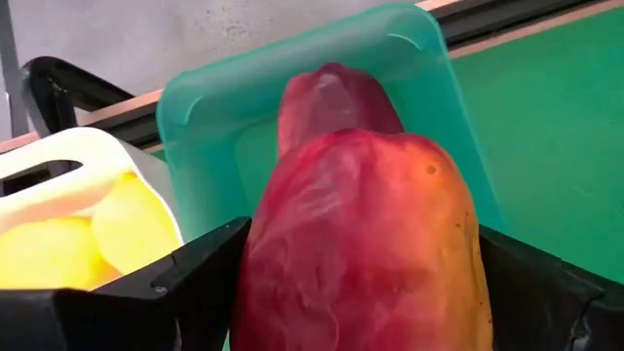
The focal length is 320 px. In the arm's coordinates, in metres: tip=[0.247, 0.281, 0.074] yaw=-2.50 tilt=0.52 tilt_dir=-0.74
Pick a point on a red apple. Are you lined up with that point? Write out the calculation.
Red apple: at (363, 243)
Spot straight below the gripper: (344, 233)
Offset right in the picture ≈ 0.005 m
Offset up in the picture ≈ -0.001 m
Picture right, in the arm's axes = (cos(yaw), sin(yaw)) = (cos(-2.50), sin(-2.50)) = (-0.801, -0.598)
Picture up, in the arm's axes = (-sin(yaw), cos(yaw)) = (0.598, -0.801)
Move = offset right × picture right + offset up × picture up = 0.005 × (-0.801, -0.598) + (-0.001) × (0.598, -0.801) = (-0.005, -0.002) m
Target = tip + move = (0.247, 0.281) + (-0.005, -0.002) = (0.242, 0.279) m
Length of the move = √((-0.005)² + (-0.002)²) = 0.005 m
Lined up (within 0.02 m)? 0.005 < 0.02, so yes
